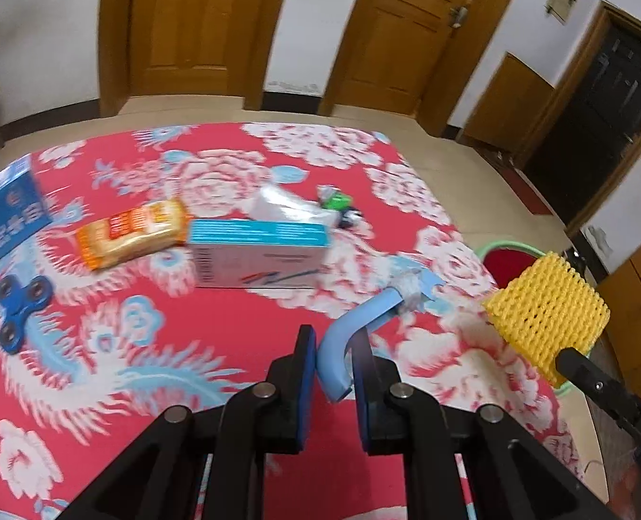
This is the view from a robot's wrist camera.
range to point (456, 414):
0.068m
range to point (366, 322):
0.118m
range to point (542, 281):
0.165m
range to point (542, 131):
1.853m
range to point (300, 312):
0.205m
